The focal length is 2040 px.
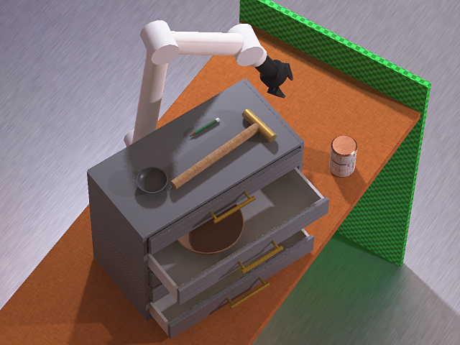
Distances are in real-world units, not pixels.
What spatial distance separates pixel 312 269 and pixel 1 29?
1.46 m

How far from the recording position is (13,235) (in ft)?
21.97

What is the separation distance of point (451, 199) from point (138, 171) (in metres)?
1.78

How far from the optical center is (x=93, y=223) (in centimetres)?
550.2

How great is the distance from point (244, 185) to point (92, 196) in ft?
1.34

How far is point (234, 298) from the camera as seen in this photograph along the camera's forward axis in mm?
5567

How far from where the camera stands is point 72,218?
22.103 feet

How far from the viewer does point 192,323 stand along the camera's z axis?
5.51 metres

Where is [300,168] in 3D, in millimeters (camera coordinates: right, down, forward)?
(188, -11, 5471)

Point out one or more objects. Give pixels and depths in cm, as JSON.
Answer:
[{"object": "bowl", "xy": [152, 180], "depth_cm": 529.5}, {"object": "can", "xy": [343, 156], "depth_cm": 572.9}]

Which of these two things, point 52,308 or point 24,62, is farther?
point 24,62

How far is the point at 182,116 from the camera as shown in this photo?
213.26 inches

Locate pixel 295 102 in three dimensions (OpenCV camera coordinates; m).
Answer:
(0.190, -0.205, 5.966)

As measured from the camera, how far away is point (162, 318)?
5.47 m

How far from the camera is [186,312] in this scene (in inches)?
215.84

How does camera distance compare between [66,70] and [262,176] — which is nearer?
[262,176]

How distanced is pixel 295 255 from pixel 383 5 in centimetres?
187.7
